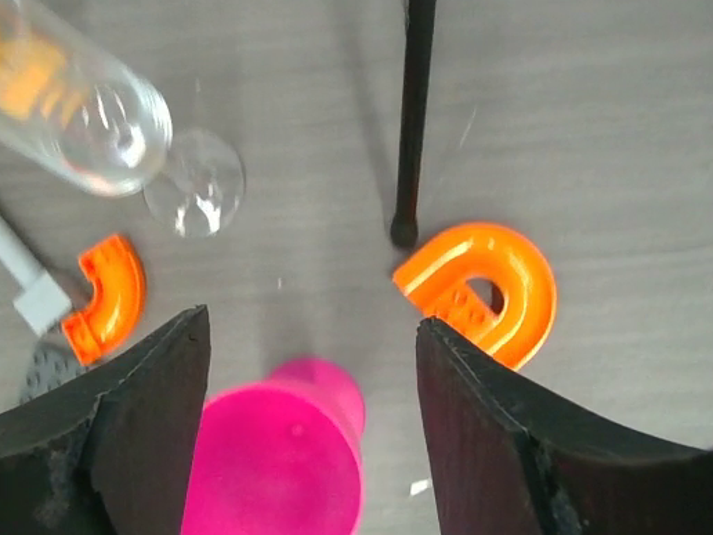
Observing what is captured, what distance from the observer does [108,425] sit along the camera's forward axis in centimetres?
7.9

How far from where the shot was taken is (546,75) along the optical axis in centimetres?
41.2

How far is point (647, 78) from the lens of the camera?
410mm

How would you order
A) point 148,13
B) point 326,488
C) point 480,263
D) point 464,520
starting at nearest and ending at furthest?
point 464,520
point 326,488
point 480,263
point 148,13

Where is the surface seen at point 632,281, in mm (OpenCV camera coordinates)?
(180, 9, 403)

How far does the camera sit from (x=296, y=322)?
1.338 ft

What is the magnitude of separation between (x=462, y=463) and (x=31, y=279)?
1.235 ft

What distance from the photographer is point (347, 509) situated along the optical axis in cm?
24.3

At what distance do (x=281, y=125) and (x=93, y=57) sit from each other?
0.622ft

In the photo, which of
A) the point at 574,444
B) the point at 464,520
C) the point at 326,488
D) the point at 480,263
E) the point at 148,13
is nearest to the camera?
the point at 574,444

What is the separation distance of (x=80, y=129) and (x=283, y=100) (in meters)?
0.20

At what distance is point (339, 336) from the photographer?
406 mm

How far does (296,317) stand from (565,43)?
0.26 metres

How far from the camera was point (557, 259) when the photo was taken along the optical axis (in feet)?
1.33

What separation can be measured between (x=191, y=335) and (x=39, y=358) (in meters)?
0.34

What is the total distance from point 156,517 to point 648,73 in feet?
1.39

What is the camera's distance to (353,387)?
0.40 meters

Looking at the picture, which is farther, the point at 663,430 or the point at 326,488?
the point at 663,430

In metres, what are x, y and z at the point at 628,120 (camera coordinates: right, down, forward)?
(0.181, -0.098, 0.409)

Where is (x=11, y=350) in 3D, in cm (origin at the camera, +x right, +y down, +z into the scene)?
(-24.8, 6.0, 41.3)

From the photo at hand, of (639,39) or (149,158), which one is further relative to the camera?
(639,39)

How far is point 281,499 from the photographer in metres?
0.27
